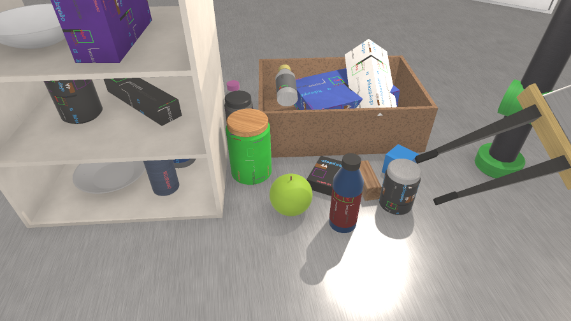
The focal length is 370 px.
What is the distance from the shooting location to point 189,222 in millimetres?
704

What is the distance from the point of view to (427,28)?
144.9cm

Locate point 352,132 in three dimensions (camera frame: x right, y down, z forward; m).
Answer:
(0.148, -0.061, 0.816)

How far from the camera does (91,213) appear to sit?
2.338 ft

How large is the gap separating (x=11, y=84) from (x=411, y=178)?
2.390 feet

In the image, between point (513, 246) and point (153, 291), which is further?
point (513, 246)

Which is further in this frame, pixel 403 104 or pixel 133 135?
pixel 403 104

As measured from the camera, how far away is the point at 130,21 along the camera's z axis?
1.865ft

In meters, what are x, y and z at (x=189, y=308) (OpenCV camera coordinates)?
(-0.148, 0.229, 0.573)

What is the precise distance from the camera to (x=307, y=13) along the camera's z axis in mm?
1582

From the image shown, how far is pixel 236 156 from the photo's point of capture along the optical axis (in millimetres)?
733

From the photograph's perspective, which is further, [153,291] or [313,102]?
[313,102]

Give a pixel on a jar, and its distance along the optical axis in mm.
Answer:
(399,186), 665 mm

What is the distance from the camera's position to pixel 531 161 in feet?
2.742

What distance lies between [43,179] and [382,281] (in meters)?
0.673

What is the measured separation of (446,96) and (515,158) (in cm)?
32.9

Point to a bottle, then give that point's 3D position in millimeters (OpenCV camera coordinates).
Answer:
(286, 86), at (2, -167, 843)

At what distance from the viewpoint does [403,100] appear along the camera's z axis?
96.6 centimetres

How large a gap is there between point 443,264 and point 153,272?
488mm
